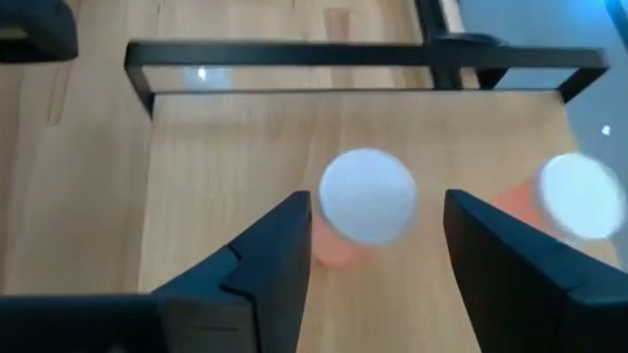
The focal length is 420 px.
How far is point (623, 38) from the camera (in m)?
1.678
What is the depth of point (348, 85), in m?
0.364
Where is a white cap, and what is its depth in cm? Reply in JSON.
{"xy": [367, 185], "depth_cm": 11.1}
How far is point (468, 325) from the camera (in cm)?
15.7
